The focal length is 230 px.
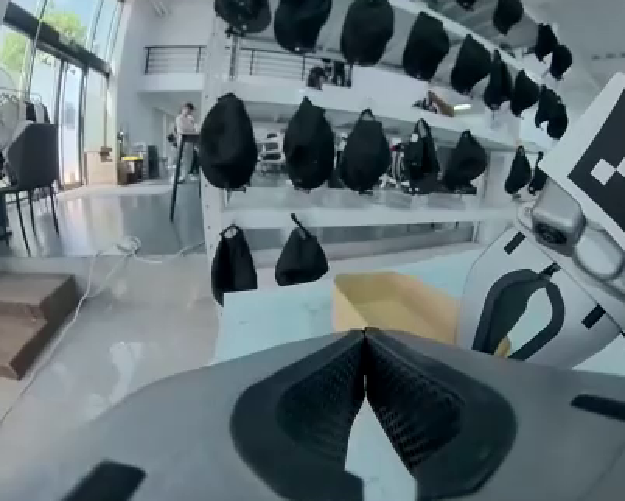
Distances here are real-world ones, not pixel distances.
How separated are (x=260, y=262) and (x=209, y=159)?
901mm

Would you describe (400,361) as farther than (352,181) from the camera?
No

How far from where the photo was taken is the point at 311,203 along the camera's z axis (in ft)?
2.558

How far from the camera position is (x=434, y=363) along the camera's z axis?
0.232 feet

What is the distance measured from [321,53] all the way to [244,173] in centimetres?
91.3

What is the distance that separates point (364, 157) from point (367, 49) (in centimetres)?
34.5

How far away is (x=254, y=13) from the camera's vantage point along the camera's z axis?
0.435 metres

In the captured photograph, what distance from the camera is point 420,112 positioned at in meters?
0.667

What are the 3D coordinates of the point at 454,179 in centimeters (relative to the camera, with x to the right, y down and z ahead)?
(55.4, -26.9, 78.2)

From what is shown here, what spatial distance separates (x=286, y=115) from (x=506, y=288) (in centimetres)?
78.6

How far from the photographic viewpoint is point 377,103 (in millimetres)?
622

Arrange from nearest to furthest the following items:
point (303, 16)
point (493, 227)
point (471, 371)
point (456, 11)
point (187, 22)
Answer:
point (471, 371)
point (303, 16)
point (456, 11)
point (493, 227)
point (187, 22)

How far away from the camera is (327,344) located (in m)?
0.096

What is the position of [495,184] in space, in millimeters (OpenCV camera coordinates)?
(1481, -506, 1506)

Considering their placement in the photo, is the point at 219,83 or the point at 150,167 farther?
the point at 150,167

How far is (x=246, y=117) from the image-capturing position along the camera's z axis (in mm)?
525

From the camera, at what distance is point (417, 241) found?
180.3cm

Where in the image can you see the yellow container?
(397, 307)
